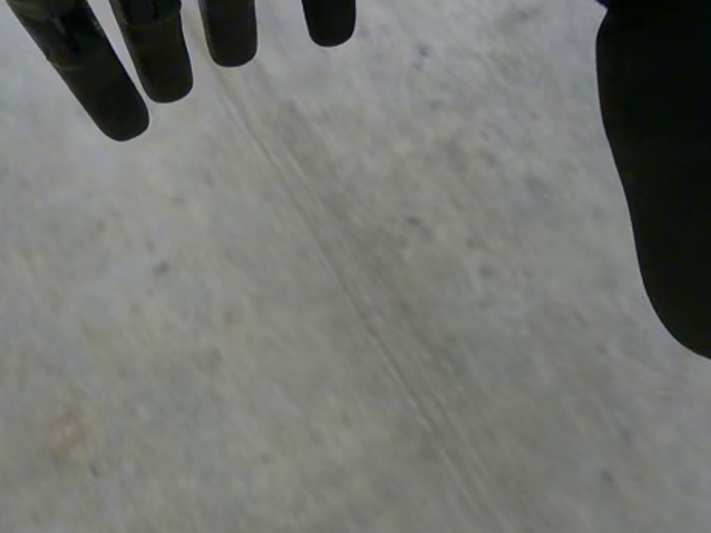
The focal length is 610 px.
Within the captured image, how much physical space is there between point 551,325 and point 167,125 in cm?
38.2

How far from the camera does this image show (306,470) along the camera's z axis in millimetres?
465

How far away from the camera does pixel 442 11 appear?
2.045 ft

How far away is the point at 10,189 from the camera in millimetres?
487

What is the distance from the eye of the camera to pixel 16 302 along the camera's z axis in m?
0.462

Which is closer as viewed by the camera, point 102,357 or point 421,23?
point 102,357

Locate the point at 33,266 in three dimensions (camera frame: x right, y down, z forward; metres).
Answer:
(-0.254, 0.000, 0.472)

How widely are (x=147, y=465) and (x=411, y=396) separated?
212 millimetres

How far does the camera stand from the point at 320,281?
0.514 meters

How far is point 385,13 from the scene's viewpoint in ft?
1.999

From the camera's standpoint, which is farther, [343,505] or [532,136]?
[532,136]

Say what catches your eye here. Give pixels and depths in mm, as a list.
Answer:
- grey concrete floor (317, 413): 480 mm

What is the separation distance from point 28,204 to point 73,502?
0.236m

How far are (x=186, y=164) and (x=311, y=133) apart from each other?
0.378 ft

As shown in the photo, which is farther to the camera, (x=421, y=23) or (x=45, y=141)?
(x=421, y=23)

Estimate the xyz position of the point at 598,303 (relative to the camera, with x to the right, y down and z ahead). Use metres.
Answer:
(0.224, 0.034, 0.560)

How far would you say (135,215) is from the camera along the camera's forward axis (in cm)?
50.0

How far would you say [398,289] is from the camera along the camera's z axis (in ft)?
1.722
